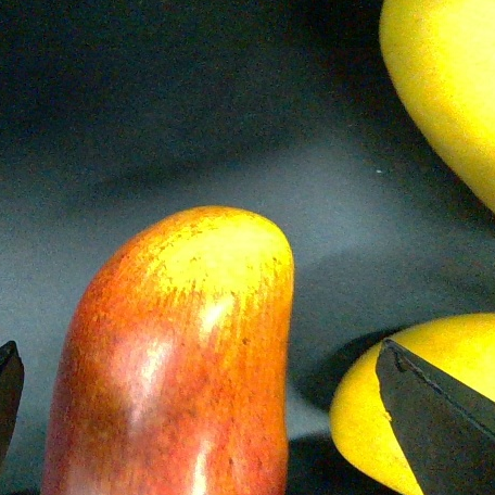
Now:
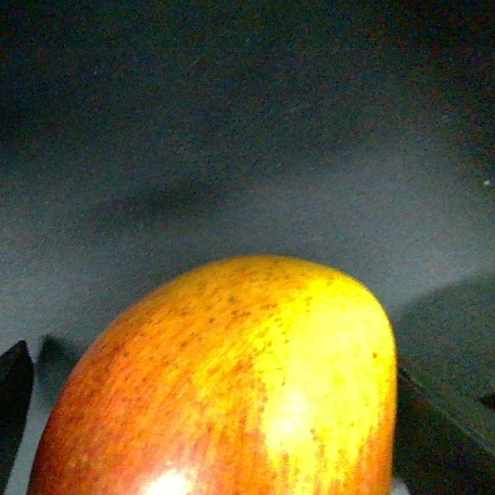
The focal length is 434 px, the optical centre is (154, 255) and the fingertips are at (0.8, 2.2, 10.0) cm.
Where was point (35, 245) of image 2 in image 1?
[58, 212]
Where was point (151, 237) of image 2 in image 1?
[145, 204]
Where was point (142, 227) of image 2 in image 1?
[139, 197]
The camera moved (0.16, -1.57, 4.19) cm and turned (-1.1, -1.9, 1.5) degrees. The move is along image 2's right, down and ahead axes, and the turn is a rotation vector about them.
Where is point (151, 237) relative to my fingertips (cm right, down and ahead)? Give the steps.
In image 1: (145, 204)
Lens distortion: small
With the camera's turn undone = (145, 204) rotated by (1.1, 1.9, -1.5) degrees = (158, 196)
Parallax in y = 196 − 237 = -41 px
Pixels from centre = 196 − 255 = -59 px
Depth = (focal length × move down − pixels from centre × move ahead) / parallax = (434 × (-1.57) − (-59) × 4.19) / (-41) = (-681.38 − (-247.21)) / (-41) = -434.17 / (-41) = 10.6 cm
Right of the camera = (x − centre x) × depth / focal length = (151 − 154) × 10.6 / 434 = -0.1 cm
Down from the camera = (y − centre y) × depth / focal length = (237 − 255) × 10.6 / 434 = -0.4 cm
Offset = (right, down, depth) − fingertips = (-0.1, -0.4, 10.6) − (0.8, 2.2, 10.0) = (-0.9, -2.6, 0.6) cm
Would closing now pinch that exact spot? no
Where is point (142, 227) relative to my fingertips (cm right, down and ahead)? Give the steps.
In image 1: (139, 197)
Lens distortion: small
With the camera's turn undone = (139, 197) rotated by (1.1, 1.9, -1.5) degrees = (152, 189)
Parallax in y = 189 − 227 = -38 px
Pixels from centre = 189 − 255 = -66 px
Depth = (focal length × move down − pixels from centre × move ahead) / parallax = (434 × (-1.57) − (-66) × 4.19) / (-38) = (-681.38 − (-276.54)) / (-38) = -404.84 / (-38) = 10.7 cm
Right of the camera = (x − centre x) × depth / focal length = (142 − 154) × 10.7 / 434 = -0.3 cm
Down from the camera = (y − centre y) × depth / focal length = (227 − 255) × 10.7 / 434 = -0.7 cm
Offset = (right, down, depth) − fingertips = (-0.3, -0.7, 10.7) − (0.8, 2.2, 10.0) = (-1.1, -2.9, 0.7) cm
Would closing now pinch that exact spot? no
